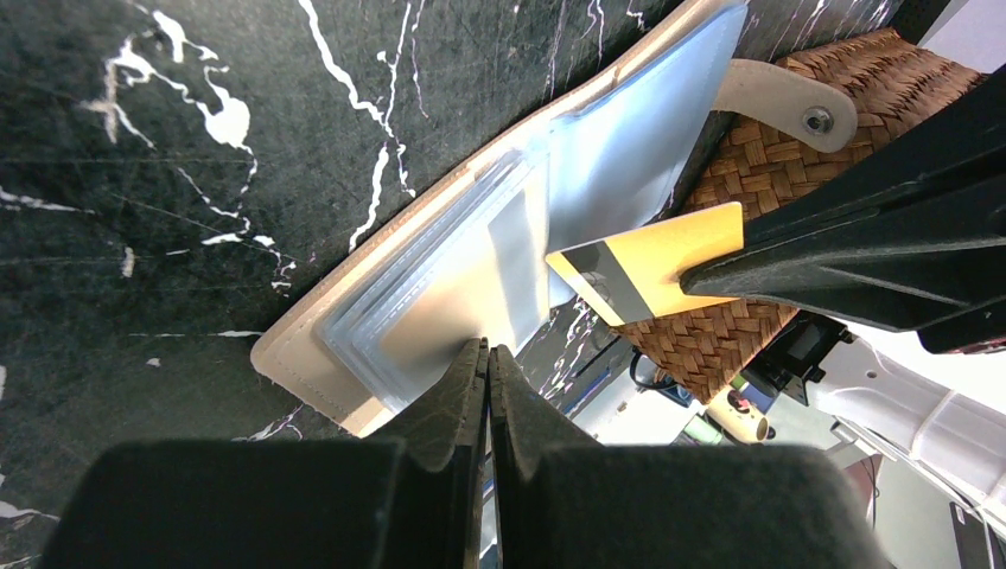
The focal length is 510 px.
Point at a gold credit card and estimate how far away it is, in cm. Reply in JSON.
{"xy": [623, 269], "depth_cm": 16.4}
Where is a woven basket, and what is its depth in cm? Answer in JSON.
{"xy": [899, 82], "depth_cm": 24.9}
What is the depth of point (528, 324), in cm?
17.5
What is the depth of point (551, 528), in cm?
3.1
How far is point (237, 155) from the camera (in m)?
0.070
